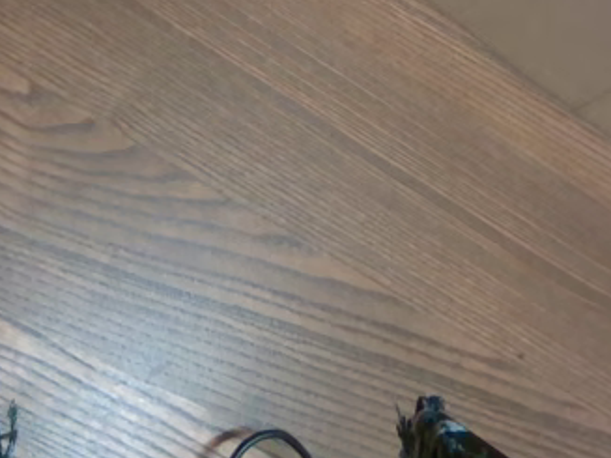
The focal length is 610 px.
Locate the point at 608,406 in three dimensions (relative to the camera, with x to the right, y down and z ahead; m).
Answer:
(0.223, 0.133, 0.492)

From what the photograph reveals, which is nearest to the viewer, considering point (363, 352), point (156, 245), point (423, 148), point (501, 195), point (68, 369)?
point (68, 369)

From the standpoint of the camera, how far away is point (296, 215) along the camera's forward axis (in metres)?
0.39

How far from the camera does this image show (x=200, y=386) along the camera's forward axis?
327mm

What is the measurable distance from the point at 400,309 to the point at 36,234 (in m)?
0.24

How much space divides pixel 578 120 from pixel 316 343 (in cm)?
35.3

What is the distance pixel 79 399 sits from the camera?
0.29m

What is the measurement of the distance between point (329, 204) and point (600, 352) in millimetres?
257

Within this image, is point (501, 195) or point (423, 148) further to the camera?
point (501, 195)

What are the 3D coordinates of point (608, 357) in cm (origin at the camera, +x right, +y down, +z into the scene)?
(23.0, 9.9, 50.8)

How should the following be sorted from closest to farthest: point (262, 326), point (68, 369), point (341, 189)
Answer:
1. point (68, 369)
2. point (262, 326)
3. point (341, 189)

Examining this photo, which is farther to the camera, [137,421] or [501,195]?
[501,195]

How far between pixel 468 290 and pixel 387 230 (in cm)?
7.5

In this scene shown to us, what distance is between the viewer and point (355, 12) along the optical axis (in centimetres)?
47.2

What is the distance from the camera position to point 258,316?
35.7cm

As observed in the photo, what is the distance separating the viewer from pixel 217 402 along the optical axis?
0.33m

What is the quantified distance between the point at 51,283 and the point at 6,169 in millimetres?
65

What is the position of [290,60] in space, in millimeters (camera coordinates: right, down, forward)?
(-11, -117, 424)

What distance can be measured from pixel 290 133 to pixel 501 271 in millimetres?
192

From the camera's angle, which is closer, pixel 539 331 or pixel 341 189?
pixel 341 189

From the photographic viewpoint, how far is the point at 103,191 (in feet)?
1.07

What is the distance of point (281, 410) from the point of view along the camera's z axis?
34.8 cm

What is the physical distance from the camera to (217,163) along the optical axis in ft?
1.22
